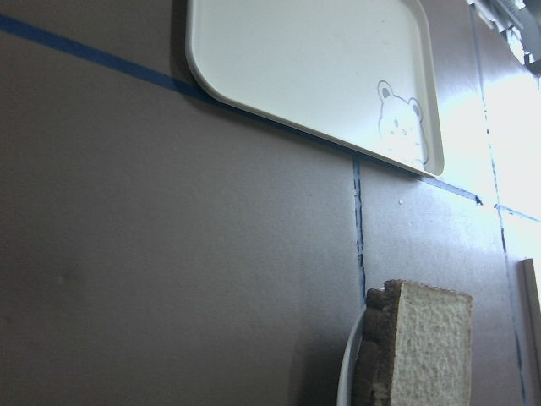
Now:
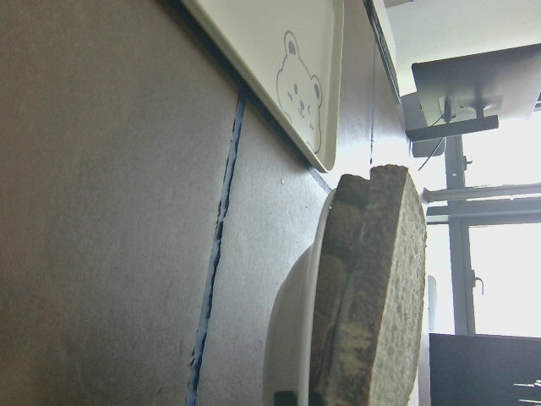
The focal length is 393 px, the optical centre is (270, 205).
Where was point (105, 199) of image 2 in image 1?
[295, 270]
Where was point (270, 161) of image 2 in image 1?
[387, 193]
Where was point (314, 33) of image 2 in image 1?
[403, 61]
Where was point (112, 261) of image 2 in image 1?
[307, 302]
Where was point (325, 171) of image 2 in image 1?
[435, 177]
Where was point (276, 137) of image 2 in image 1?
[388, 171]
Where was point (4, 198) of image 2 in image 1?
[257, 289]
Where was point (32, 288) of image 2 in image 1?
[277, 327]
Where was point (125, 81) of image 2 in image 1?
[288, 199]
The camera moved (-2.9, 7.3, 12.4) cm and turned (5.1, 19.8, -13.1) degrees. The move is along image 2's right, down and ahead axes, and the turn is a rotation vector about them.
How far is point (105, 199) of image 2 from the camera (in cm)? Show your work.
Same point in image 1: (295, 270)
Lens distortion: small
Without the rotation = (295, 270) rotated by (-5.1, -19.8, 13.1) degrees = (135, 299)
Parallax in y = 299 - 199 = 100 px
Pixels from centre = 299 - 205 = 94 px
Depth = (focal length · move down - pixels from centre · move ahead) / parallax = (393 · 7.3 - 94 · 12.4) / 100 = (2868.9 - 1165.6) / 100 = 1703.3 / 100 = 17.0 cm
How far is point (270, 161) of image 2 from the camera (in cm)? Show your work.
Same point in image 1: (387, 193)
Lens distortion: small
Without the rotation = (387, 193) rotated by (-5.1, -19.8, 13.1) degrees = (245, 238)
Parallax in y = 238 - 161 = 77 px
Pixels from centre = 238 - 205 = 33 px
Depth = (focal length · move down - pixels from centre · move ahead) / parallax = (393 · 7.3 - 33 · 12.4) / 77 = (2868.9 - 409.2) / 77 = 2459.7 / 77 = 31.9 cm
